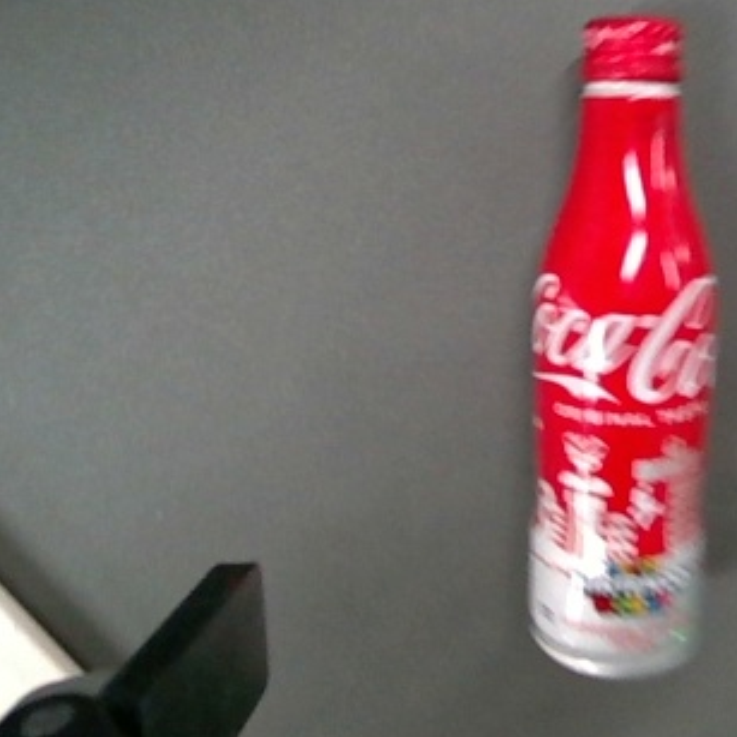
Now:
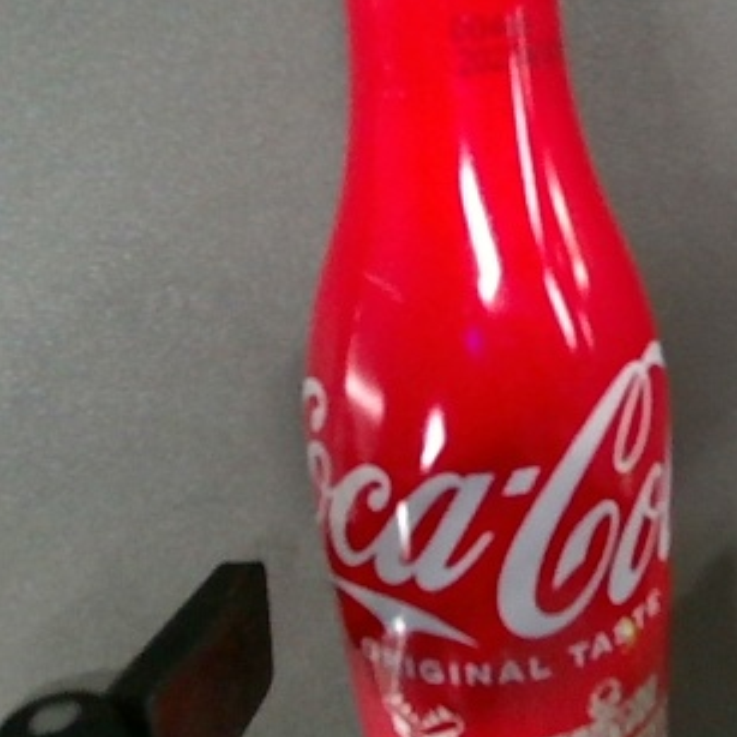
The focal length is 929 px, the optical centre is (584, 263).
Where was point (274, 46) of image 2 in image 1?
[533, 121]
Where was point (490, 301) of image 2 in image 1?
[647, 234]
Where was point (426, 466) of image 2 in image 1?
[605, 311]
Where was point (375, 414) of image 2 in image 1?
[582, 287]
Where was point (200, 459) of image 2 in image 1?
[464, 334]
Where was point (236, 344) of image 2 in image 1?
[492, 272]
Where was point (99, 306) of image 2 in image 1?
[426, 246]
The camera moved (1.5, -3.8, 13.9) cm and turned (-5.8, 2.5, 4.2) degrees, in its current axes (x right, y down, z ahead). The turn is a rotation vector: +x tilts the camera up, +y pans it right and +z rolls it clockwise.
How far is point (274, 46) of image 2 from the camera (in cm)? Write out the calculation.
Match in image 1: (533, 121)
Lens distortion: small
With the camera's turn undone = (533, 121) rotated by (5.8, -2.5, -4.2) degrees = (477, 28)
Parallax in x = 477 - 274 = 203 px
Pixels from centre = 477 - 584 = -107 px
Depth = (focal length * move right - pixels from centre * move ahead) / parallax = (929 * 1.5 - (-107) * 13.9) / 203 = (1393.5 - (-1487.3)) / 203 = 2880.8 / 203 = 14.2 cm
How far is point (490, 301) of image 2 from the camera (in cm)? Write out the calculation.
Match in image 1: (647, 234)
Lens distortion: small
With the camera's turn undone = (647, 234) rotated by (5.8, -2.5, -4.2) degrees = (601, 136)
Parallax in y = 136 - 301 = -165 px
Pixels from centre = 136 - 263 = -127 px
Depth = (focal length * move down - pixels from centre * move ahead) / parallax = (929 * (-3.8) - (-127) * 13.9) / (-165) = (-3530.2 - (-1765.3)) / (-165) = -1764.9 / (-165) = 10.7 cm
